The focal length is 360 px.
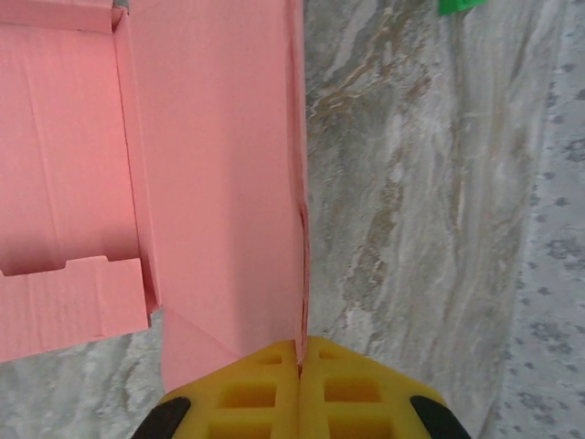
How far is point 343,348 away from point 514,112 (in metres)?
0.363

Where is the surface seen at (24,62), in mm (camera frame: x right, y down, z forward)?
(-133, -78, 175)

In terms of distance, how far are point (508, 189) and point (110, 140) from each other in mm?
378

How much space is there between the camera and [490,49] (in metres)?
0.312

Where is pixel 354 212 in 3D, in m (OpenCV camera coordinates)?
(0.050, -0.006, 0.293)

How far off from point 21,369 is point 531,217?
0.501 meters

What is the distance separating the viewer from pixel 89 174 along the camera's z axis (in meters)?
0.196

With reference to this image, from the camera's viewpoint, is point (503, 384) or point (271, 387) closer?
point (271, 387)

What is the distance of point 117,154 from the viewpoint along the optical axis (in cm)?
20.2

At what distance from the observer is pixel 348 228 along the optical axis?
0.295 metres

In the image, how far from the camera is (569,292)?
16.33 inches

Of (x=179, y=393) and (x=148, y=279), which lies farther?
(x=148, y=279)

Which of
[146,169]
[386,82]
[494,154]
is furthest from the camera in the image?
[494,154]

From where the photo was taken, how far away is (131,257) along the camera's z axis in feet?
0.703

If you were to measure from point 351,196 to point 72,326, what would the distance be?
0.674 ft

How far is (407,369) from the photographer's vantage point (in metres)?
0.381

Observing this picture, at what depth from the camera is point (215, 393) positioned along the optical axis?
0.217 feet

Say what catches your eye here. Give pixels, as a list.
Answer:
- pink wall (210, 165)
